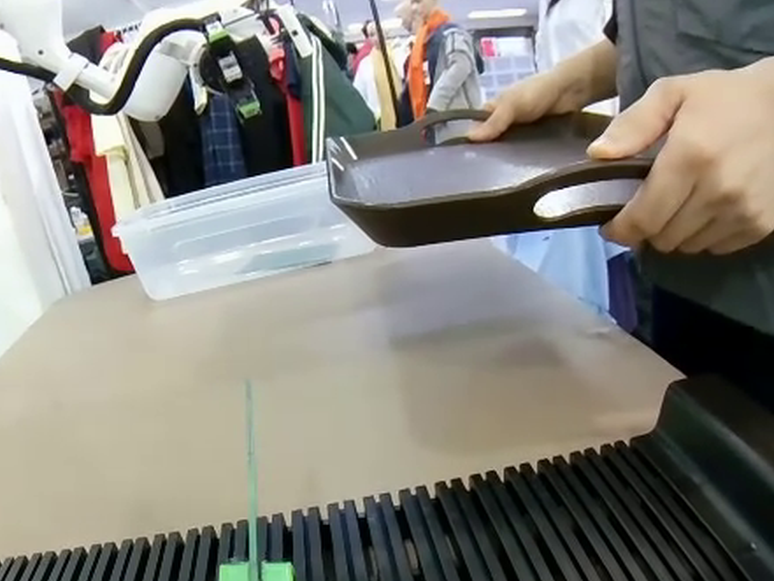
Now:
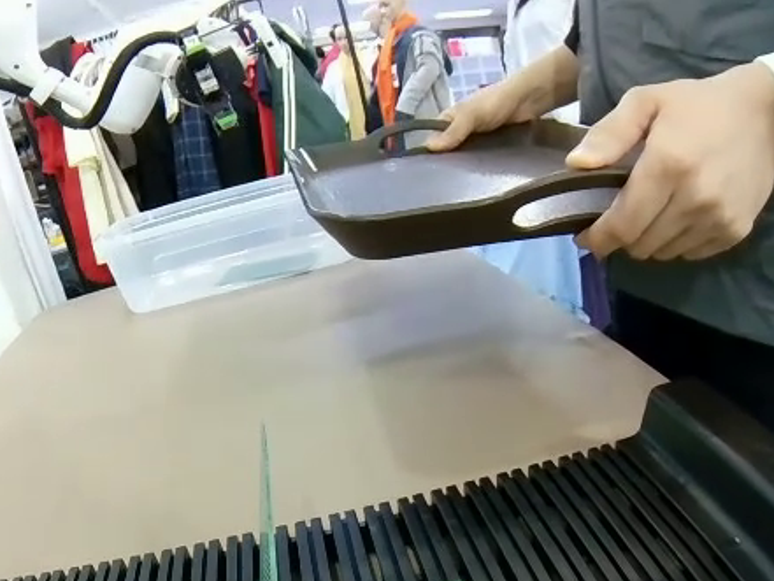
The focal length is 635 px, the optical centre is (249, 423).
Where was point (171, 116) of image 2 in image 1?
[199, 107]
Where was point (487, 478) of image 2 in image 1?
[493, 472]
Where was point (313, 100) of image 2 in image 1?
[342, 94]
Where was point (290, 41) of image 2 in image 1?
[320, 34]
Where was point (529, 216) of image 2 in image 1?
[551, 207]
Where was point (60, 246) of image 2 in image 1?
[87, 236]
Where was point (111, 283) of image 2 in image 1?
[131, 270]
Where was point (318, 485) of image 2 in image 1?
[320, 474]
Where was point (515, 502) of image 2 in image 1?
[521, 498]
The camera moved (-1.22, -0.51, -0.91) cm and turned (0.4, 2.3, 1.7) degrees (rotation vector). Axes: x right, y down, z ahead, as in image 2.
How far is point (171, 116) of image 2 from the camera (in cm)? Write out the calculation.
In image 1: (199, 107)
Lens distortion: too large to triangulate
Depth by eye ~ 168.6 cm
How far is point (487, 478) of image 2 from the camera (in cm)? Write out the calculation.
In image 1: (493, 472)
Lens distortion: too large to triangulate
Depth by eye ~ 28.3 cm
